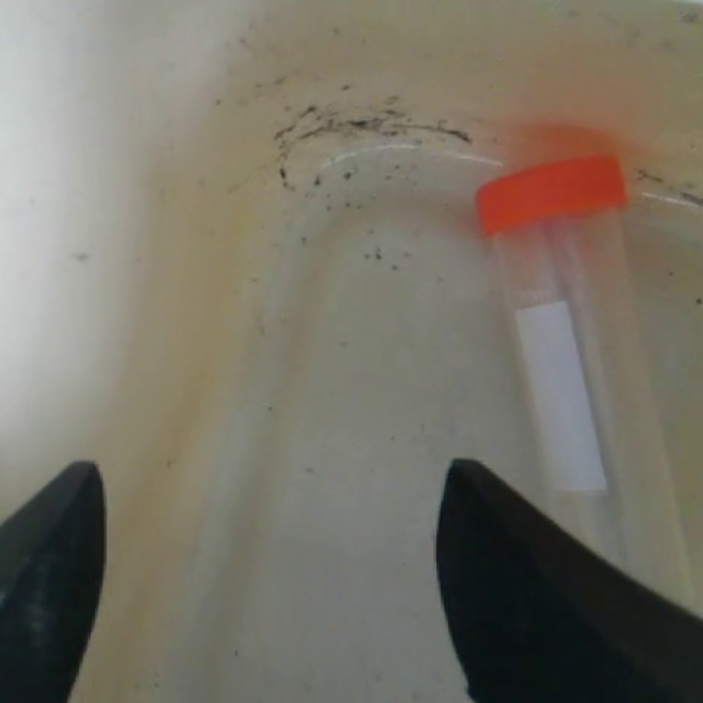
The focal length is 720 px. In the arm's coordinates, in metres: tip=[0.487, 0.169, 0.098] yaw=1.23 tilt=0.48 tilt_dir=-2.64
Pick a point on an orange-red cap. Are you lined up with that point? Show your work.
Orange-red cap: pixel (586, 183)
Where the gripper would land: (388, 420)
Error right in the image ≈ 0.050 m
Error up in the image ≈ 0.065 m
Image right, in the arm's axes = (cos(yaw), sin(yaw)) = (cos(1.23), sin(1.23)) = (0.334, 0.942)
Image up, in the arm's axes = (-sin(yaw), cos(yaw)) = (-0.942, 0.334)
Move = error right × image right + error up × image up = 0.050 × (0.334, 0.942) + 0.065 × (-0.942, 0.334) = (-0.045, 0.069) m
Goal = tip + move = (0.487, 0.169) + (-0.045, 0.069) = (0.442, 0.238) m
Distance to move = √((-0.045)² + 0.069²) = 0.082 m
Lined up (within 0.02 m)? 0.082 ≥ 0.02, so no
